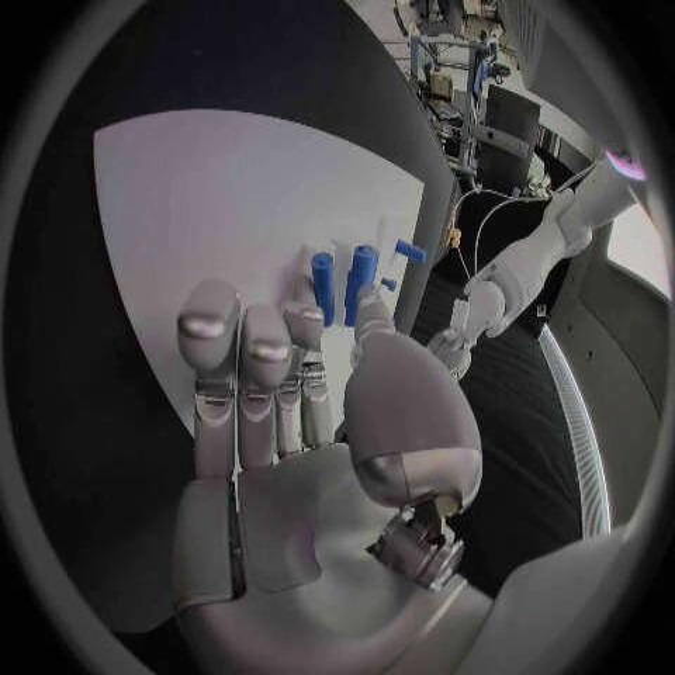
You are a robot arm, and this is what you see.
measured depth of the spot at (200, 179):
7cm
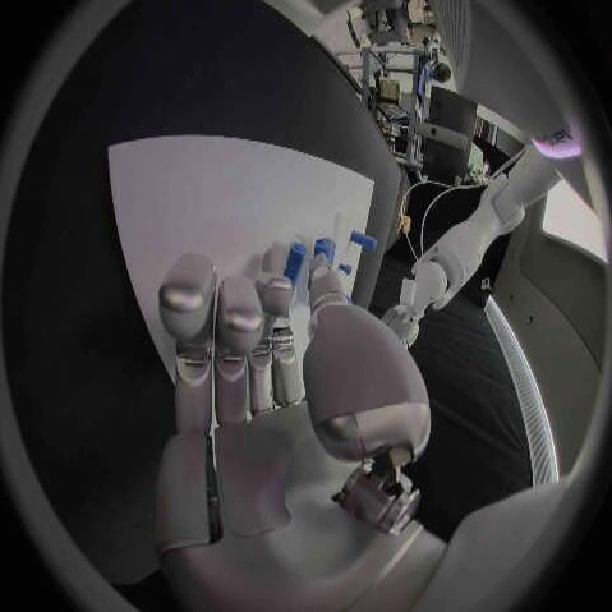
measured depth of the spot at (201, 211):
9cm
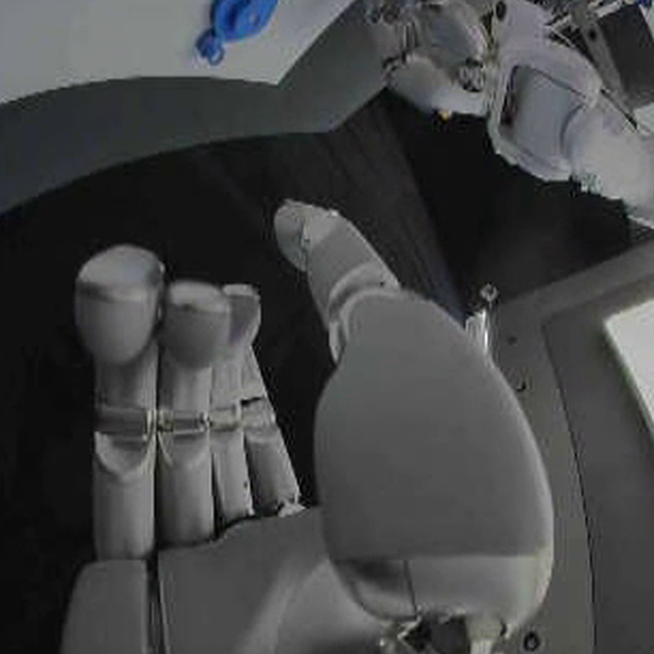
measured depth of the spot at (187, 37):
17cm
